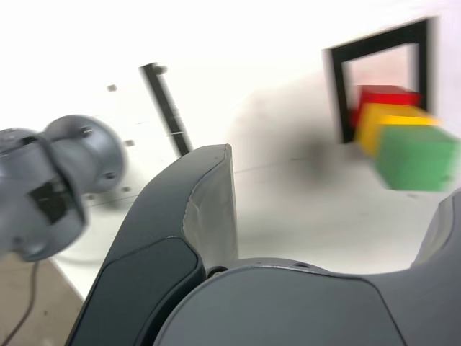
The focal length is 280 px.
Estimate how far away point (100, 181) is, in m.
0.35
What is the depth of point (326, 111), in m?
0.31
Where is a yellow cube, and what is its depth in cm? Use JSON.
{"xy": [378, 114], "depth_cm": 23.8}
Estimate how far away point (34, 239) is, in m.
0.25
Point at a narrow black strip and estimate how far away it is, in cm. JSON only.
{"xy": [151, 71], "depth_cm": 30.3}
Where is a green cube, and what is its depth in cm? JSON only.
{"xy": [416, 158], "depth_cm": 19.6}
